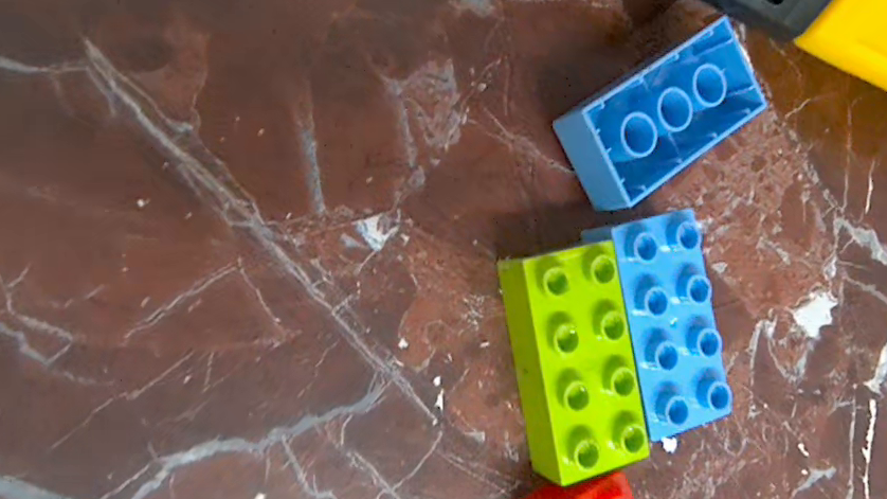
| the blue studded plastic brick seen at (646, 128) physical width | 3 cm. |
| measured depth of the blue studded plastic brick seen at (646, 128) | 22 cm. |
